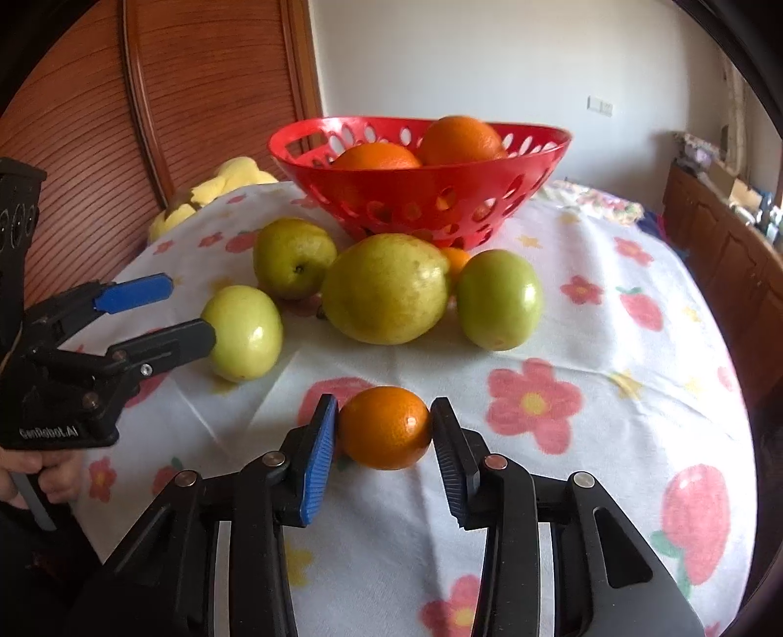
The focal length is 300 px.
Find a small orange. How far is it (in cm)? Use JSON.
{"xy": [384, 428], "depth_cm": 10.1}
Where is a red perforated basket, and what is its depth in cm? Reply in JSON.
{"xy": [440, 201], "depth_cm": 15.6}
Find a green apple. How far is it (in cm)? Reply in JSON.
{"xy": [242, 333], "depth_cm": 13.5}
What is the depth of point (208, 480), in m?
0.069
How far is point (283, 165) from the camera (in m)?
0.169
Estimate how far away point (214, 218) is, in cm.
35.6
